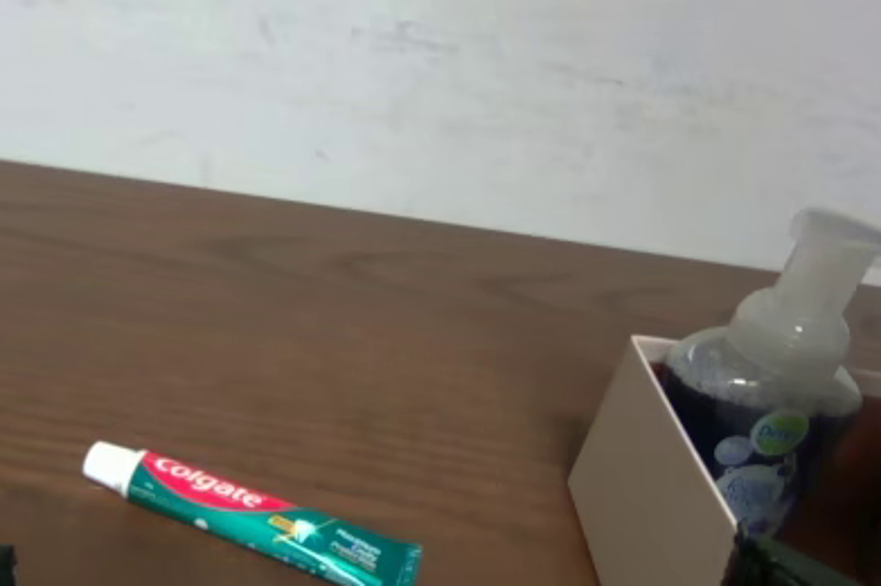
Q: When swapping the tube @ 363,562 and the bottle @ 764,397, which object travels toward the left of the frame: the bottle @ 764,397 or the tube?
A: the bottle
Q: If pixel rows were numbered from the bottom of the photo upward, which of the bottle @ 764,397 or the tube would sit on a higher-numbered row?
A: the bottle
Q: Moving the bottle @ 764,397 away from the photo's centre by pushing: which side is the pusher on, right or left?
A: left
